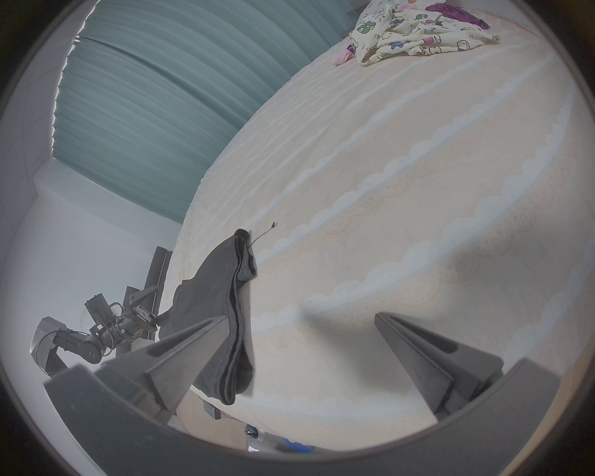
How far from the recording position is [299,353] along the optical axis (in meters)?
0.109

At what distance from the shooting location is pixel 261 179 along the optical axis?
0.291 meters

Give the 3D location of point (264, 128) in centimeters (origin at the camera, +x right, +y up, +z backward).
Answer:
(-11.0, 37.2, -47.7)

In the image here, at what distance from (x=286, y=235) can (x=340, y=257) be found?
7.3cm

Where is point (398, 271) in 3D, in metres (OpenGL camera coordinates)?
(0.064, -0.021, -0.091)

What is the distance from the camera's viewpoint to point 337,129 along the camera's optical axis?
7.56 inches

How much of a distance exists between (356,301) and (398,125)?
0.174m

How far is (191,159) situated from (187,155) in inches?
2.42

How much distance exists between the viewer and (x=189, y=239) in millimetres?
555

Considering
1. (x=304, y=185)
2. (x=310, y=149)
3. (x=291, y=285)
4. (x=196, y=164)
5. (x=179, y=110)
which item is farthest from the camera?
(x=196, y=164)

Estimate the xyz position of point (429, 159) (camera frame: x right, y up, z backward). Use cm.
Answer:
(10.7, 6.3, -9.8)

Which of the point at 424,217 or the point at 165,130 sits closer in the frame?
the point at 424,217

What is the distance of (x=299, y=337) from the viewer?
4.56 inches

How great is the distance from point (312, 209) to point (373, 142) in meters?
0.098

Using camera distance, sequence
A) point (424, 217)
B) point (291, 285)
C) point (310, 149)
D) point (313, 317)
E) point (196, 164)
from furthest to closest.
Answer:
point (196, 164) > point (310, 149) > point (291, 285) > point (313, 317) > point (424, 217)

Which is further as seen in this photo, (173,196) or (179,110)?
(173,196)

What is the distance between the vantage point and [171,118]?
3.436ft

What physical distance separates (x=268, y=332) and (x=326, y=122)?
0.964ft

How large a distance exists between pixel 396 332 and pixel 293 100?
610mm

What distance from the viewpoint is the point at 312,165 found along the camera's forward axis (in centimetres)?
19.7

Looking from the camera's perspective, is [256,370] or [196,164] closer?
[256,370]

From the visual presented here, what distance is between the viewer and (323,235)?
0.143 metres

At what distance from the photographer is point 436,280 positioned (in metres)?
0.073
